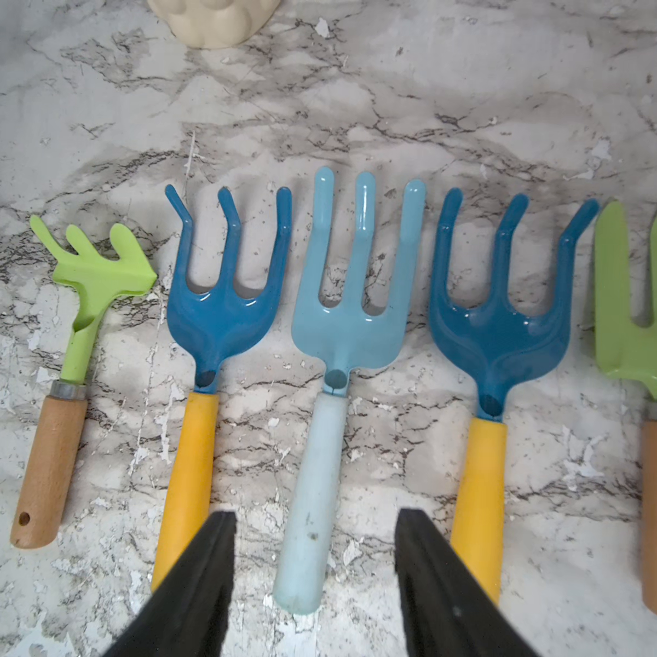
Aligning the TCP with the light-blue fork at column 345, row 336 requires a shift to the right.
The remaining forward travel before the fingers are even with the light-blue fork is 11.8 cm.
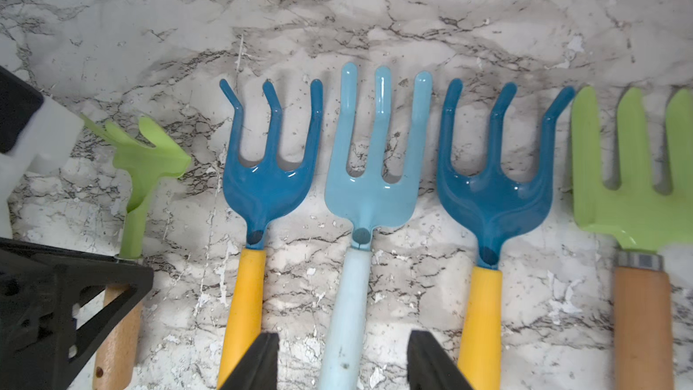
Aligning the TCP with the light-blue fork requires a shift to the right.
The remaining forward travel before the fingers are even with the light-blue fork is 11.3 cm.
